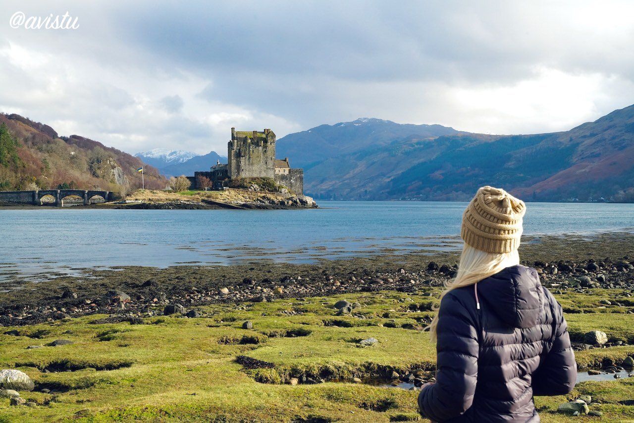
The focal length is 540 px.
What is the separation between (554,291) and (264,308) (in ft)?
34.0

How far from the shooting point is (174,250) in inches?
1606

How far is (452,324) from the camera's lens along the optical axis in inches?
144

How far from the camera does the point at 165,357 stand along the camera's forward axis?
33.5 feet

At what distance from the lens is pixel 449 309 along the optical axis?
3.68m

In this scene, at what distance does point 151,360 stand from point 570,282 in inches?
693

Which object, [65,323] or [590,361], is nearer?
[590,361]

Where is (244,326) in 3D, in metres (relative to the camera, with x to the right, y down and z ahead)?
(-1.74, 2.77, 13.00)

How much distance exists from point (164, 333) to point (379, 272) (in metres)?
16.5

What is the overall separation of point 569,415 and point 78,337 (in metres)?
10.2

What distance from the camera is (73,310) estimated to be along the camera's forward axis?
1738cm

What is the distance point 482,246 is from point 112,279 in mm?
24254

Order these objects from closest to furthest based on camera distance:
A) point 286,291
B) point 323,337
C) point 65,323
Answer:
point 323,337 < point 65,323 < point 286,291

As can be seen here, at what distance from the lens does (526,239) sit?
48.7 metres

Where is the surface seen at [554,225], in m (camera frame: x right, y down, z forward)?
(33.27, 1.98, 75.31)

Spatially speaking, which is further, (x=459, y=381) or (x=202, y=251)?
(x=202, y=251)

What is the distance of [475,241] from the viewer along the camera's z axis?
398 cm

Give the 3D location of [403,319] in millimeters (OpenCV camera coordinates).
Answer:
(2263, 2821, 14078)

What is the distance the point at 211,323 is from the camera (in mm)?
13672

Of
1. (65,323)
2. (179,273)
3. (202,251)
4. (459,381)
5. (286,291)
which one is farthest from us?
(202,251)

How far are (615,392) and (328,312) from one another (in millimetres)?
8321

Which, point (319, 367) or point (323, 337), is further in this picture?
point (323, 337)

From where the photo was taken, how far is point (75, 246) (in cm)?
4341
